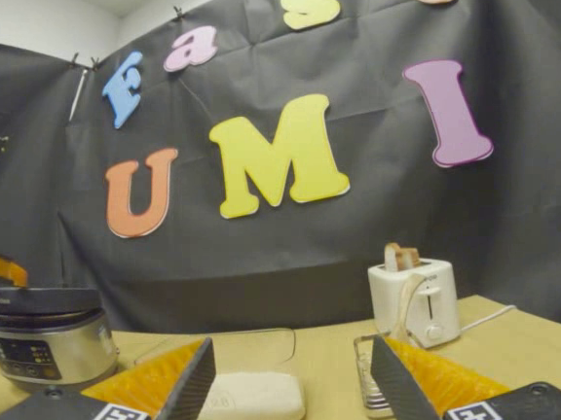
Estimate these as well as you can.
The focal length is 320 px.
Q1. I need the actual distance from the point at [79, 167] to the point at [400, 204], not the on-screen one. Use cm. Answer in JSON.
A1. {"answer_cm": 120.8}

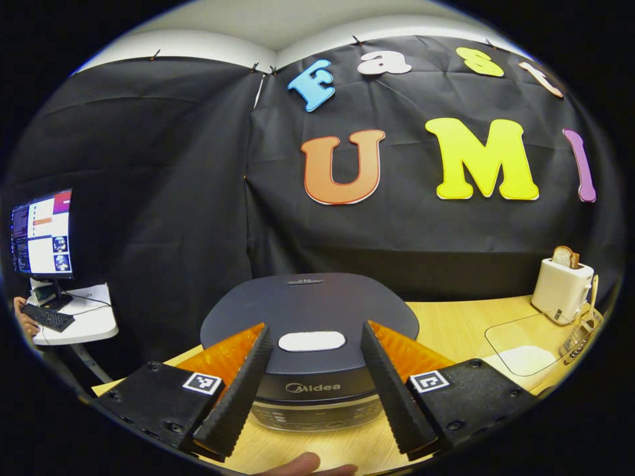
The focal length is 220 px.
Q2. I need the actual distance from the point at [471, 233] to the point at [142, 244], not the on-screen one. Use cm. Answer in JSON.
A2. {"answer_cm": 106.7}

